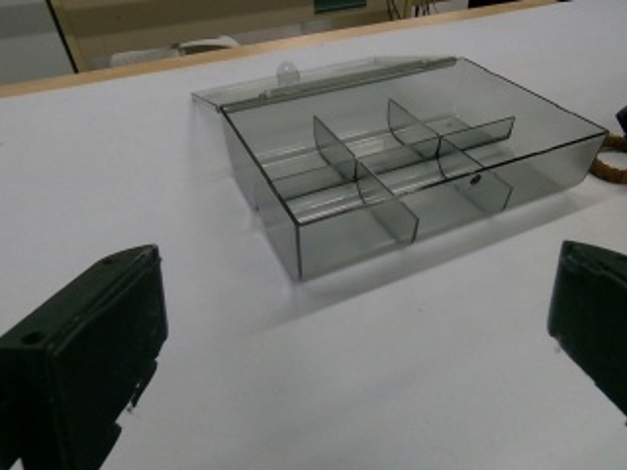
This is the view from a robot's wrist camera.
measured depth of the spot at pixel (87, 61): 125.2 cm
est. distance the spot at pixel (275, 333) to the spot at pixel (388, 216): 7.3 cm
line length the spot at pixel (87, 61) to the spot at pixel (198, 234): 129.1 cm
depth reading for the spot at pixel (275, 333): 18.7 cm
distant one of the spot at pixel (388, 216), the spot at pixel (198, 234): the spot at pixel (198, 234)
